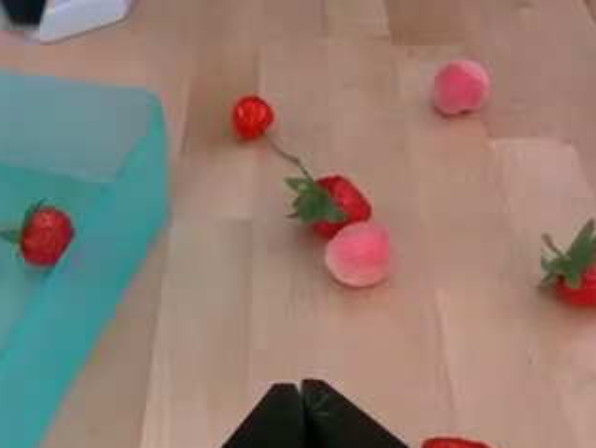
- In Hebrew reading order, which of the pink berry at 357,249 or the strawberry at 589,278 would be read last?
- The pink berry
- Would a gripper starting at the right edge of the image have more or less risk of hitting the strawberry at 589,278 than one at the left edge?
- More
